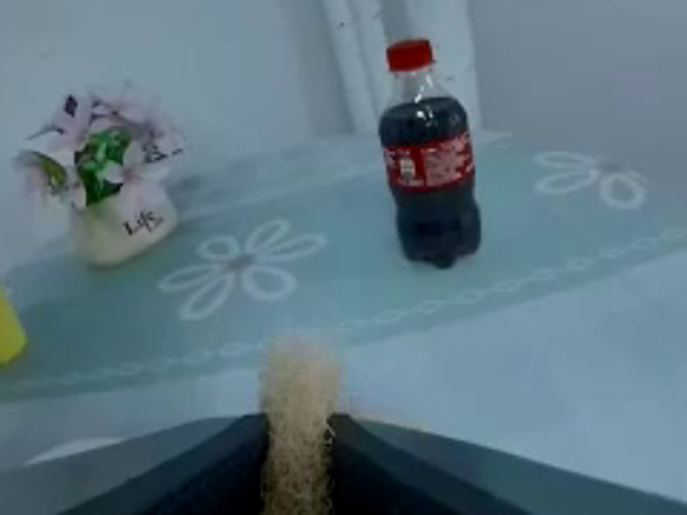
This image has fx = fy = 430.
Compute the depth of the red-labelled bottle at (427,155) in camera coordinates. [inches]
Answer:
10.6 inches.
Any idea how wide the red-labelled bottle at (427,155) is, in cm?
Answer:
5.6 centimeters.
